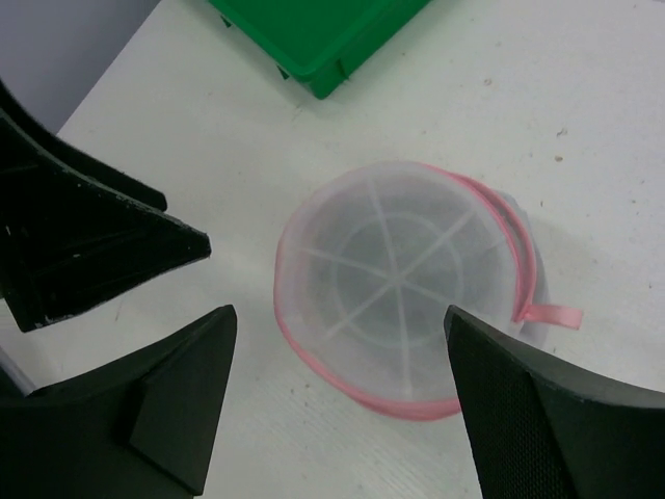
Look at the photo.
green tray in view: 1
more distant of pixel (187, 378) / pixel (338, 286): pixel (338, 286)
